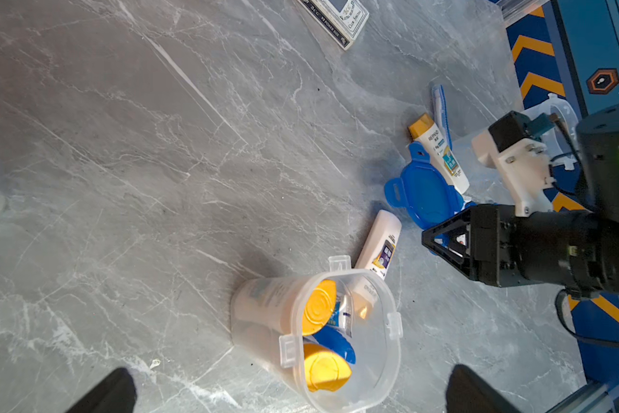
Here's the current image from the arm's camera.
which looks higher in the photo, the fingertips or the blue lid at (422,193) The blue lid at (422,193)
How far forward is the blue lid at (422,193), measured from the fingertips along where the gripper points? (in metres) Around 0.299 m
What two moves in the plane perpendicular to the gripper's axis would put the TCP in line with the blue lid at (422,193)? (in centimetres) 16.2 cm right and 8.4 cm down
